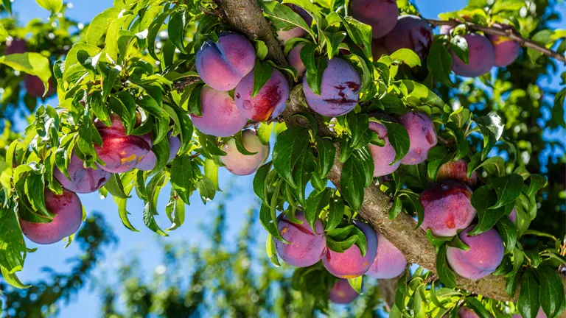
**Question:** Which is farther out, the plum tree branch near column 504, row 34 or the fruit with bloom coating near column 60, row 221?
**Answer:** plum tree branch

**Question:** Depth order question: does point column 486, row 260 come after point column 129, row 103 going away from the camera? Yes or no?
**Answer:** yes

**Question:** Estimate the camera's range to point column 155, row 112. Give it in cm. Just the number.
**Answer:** 64.2

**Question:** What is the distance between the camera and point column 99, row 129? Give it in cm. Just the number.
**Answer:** 65.3

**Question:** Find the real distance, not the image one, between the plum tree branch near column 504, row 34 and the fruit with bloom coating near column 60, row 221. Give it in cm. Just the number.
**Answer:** 46.9

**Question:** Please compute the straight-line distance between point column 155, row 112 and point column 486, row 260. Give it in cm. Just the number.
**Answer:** 29.9

